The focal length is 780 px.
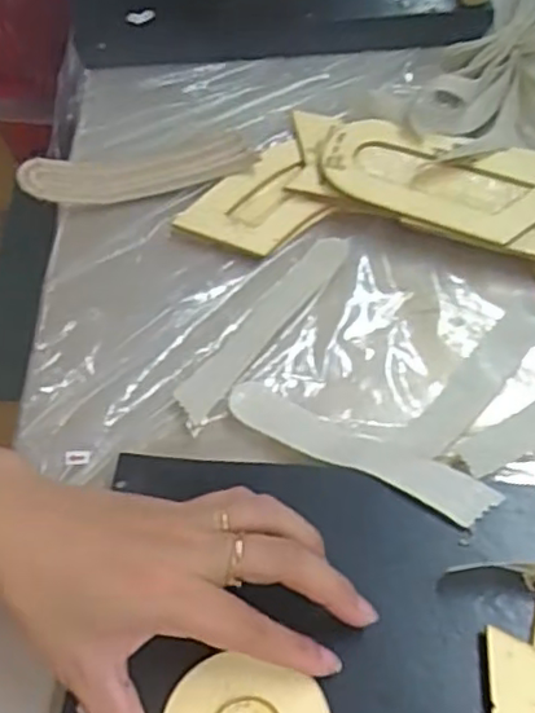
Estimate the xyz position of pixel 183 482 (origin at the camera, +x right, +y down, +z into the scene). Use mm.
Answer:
(-40, 61, 376)

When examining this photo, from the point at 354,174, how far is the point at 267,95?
10.7cm

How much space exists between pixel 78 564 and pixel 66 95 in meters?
0.469

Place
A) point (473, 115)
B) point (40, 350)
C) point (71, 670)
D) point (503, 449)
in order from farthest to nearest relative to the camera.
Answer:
point (473, 115)
point (40, 350)
point (503, 449)
point (71, 670)

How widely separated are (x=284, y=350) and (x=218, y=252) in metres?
0.082

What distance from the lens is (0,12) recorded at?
0.970 metres

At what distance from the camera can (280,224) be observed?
1.550ft

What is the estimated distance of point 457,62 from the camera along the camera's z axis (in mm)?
521

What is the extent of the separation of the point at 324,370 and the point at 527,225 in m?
0.150

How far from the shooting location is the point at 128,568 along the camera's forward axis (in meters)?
0.295

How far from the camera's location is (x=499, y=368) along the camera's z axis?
421 millimetres

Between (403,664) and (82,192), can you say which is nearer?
(403,664)

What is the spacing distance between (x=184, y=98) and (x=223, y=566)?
347 mm

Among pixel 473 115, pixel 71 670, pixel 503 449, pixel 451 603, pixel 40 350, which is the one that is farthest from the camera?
pixel 473 115

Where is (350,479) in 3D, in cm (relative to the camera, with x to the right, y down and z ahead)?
(4.0, 6.0, 37.1)

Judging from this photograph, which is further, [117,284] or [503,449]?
[117,284]

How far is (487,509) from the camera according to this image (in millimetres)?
359

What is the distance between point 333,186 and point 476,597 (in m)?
0.257

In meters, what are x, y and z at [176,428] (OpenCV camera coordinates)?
(-0.047, 0.038, 0.407)

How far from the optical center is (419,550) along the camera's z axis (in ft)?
1.165

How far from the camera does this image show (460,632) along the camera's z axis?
334 mm

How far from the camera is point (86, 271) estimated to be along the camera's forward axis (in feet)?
1.551

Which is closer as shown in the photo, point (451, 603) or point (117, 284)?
point (451, 603)
